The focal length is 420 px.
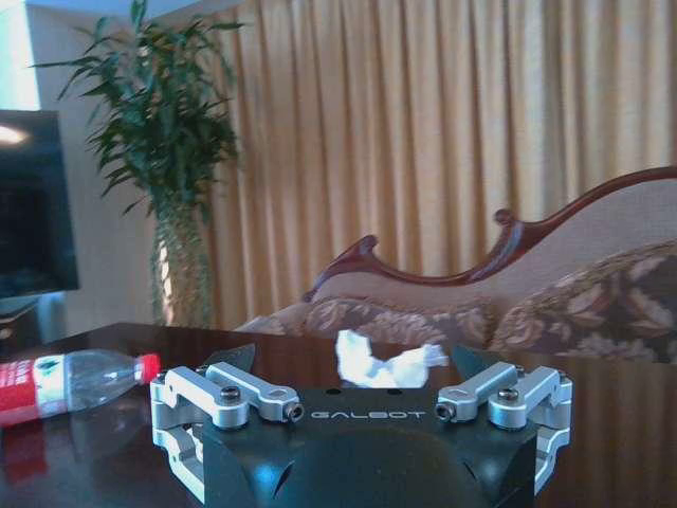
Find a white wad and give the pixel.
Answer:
(383, 364)

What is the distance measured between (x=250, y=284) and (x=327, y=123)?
115.3 centimetres

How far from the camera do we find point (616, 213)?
1.414 m

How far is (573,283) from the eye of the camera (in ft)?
4.276

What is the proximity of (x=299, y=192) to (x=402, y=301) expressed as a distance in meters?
1.175

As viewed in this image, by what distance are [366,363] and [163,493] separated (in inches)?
8.17

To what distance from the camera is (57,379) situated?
0.406m

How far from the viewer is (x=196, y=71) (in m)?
2.153

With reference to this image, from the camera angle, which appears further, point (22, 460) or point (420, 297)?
point (420, 297)

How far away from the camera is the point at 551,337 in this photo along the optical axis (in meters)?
1.272

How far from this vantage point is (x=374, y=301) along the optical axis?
5.452 feet

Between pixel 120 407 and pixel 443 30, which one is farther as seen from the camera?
pixel 443 30

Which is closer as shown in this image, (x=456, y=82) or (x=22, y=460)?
(x=22, y=460)

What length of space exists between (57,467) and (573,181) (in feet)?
7.189

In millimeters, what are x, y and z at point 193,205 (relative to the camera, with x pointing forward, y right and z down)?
(2246, -772, -275)

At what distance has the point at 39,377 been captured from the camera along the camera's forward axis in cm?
40.0

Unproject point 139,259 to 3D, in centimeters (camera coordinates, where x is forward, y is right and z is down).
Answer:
(289.2, -137.6, 2.4)

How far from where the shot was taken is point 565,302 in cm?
129.0
